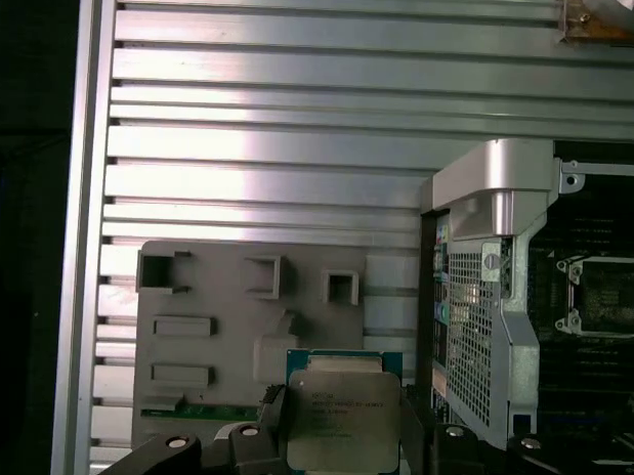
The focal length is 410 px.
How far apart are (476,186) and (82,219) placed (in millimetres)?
367

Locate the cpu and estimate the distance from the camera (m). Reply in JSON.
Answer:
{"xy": [341, 419], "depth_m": 0.152}

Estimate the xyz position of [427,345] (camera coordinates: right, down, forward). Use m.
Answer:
(0.104, 0.101, 0.377)

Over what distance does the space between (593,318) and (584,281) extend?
36mm

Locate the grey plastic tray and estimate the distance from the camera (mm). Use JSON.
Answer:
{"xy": [209, 288], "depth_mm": 392}

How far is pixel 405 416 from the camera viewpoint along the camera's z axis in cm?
14.3

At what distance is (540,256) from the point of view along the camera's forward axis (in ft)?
1.244

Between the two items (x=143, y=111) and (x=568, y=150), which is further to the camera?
(x=143, y=111)

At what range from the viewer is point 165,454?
3.84 inches

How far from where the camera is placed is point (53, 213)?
1229 mm

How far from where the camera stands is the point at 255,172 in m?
0.404

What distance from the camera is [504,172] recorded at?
23.3 centimetres

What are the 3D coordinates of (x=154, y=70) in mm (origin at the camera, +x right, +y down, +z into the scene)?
(-164, -169, 410)

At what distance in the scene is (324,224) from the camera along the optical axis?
1.316 ft

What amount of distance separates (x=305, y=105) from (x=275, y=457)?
36.1cm

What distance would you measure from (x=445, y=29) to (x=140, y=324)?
42.0cm

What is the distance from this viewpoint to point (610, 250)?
37.7 centimetres

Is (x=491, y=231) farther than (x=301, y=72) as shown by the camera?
No
